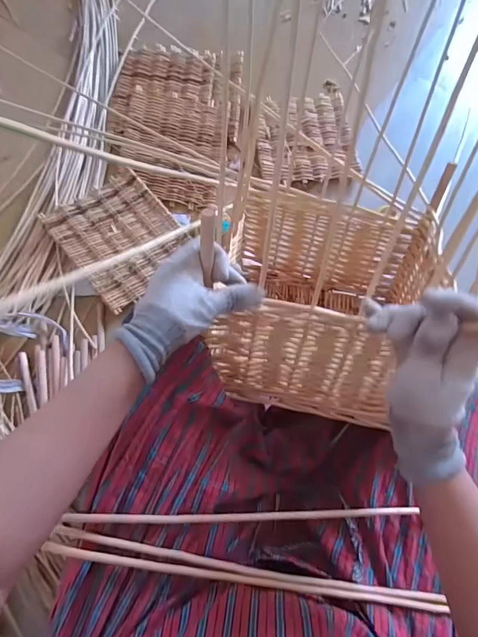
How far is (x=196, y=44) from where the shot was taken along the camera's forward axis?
1.08m

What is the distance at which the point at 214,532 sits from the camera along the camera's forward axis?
16.61 inches

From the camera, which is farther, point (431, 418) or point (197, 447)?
point (197, 447)

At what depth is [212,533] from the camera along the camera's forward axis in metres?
0.42

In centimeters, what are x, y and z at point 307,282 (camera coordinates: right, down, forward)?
(12.6, -6.6, 69.7)

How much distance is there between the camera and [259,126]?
1.00 metres

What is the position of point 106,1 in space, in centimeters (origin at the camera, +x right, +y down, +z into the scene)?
(-38.6, -92.3, 110.1)

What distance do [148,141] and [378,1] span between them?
0.85 meters

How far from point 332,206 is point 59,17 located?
1.07 m

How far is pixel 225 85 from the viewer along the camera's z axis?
104.3 cm

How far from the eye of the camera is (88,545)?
396 millimetres

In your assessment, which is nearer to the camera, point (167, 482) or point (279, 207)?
point (167, 482)

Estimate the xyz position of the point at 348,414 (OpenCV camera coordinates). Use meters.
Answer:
(0.148, 0.129, 0.511)

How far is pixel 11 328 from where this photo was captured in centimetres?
80.5

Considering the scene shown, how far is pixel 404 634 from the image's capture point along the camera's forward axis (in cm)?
38.2

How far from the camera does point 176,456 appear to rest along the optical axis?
1.375 feet

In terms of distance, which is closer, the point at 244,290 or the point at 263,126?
the point at 244,290

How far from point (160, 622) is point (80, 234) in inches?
30.38

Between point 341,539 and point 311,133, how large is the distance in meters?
0.92

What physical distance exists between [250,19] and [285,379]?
1125 millimetres

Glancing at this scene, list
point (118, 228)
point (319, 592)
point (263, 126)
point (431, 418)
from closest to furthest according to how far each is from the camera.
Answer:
1. point (431, 418)
2. point (319, 592)
3. point (118, 228)
4. point (263, 126)

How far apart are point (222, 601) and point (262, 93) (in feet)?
3.65

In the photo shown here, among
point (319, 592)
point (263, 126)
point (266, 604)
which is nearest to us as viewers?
point (266, 604)
